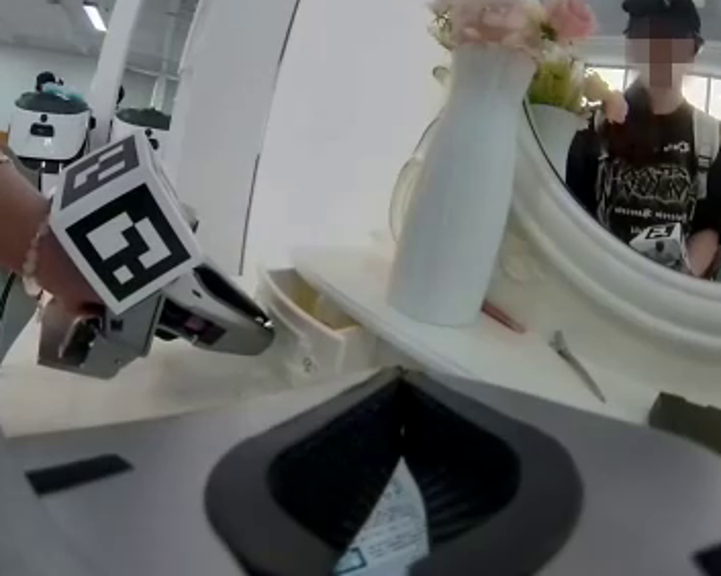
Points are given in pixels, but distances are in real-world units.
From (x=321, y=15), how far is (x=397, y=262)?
75.1cm

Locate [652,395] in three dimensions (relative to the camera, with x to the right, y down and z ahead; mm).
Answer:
(212, 94, 171)

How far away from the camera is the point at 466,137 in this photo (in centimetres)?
20.7

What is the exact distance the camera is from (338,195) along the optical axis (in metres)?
0.541

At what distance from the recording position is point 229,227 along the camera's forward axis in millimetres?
977

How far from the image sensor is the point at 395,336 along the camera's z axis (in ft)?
0.775

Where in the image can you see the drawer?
[307,311]

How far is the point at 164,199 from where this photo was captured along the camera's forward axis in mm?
157

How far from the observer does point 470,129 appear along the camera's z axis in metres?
0.205

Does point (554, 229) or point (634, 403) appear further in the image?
point (554, 229)

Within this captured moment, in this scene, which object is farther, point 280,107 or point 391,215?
point 280,107

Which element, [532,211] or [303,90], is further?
[303,90]

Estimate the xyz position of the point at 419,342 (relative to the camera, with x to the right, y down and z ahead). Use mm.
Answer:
(43, 41, 229)

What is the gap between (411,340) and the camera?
23.1 centimetres

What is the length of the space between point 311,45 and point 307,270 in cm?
67.5

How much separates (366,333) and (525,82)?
253mm

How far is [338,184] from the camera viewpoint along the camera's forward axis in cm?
54.0

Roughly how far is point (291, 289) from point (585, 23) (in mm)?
375
